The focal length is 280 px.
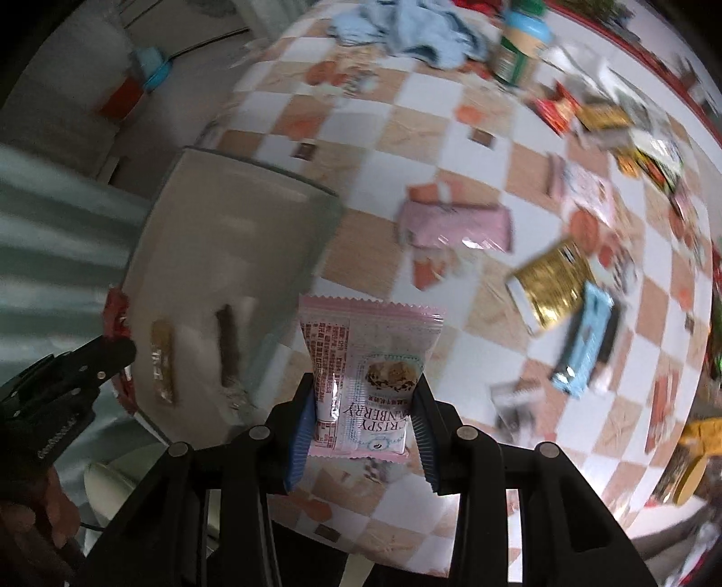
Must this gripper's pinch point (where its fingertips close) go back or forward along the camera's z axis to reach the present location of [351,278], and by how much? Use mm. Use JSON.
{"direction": "forward", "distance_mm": 61}

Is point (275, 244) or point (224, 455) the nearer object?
point (224, 455)

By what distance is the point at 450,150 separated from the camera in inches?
7.38

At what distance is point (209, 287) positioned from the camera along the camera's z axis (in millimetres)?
203

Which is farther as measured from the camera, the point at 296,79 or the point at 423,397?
the point at 296,79

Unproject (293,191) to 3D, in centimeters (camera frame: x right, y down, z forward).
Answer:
(-5.1, -8.5, 19.7)

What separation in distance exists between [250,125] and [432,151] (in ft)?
0.576

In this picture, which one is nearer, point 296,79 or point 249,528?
point 249,528

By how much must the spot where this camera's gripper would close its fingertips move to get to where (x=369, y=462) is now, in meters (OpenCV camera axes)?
(0.005, 0.078, 0.050)

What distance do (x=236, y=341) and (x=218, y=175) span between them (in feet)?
0.488

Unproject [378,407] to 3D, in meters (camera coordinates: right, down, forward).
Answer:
(0.007, 0.040, 0.103)

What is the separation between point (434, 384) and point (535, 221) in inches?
5.55

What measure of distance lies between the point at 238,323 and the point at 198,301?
4.6 centimetres

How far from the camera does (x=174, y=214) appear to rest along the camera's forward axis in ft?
0.699

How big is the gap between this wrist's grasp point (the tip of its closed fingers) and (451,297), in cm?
8.8

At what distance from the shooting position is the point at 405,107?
19.6 cm

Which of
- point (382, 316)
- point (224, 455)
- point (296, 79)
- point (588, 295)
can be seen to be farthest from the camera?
point (296, 79)

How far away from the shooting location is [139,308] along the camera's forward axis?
214 mm

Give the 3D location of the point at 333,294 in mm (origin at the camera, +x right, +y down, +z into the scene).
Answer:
(-19, -7, 191)

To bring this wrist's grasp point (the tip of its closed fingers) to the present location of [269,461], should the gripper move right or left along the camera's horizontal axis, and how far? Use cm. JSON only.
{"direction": "left", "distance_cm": 2.7}

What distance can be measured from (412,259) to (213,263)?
0.157 m

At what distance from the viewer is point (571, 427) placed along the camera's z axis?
15.5cm

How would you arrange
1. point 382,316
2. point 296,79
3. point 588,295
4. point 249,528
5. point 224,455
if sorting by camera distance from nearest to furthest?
point 249,528, point 224,455, point 382,316, point 588,295, point 296,79

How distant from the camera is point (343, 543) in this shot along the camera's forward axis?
0.573 feet

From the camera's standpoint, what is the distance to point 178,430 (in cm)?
19.9

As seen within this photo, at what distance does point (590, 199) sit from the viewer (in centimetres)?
16.5

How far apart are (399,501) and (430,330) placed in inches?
6.42
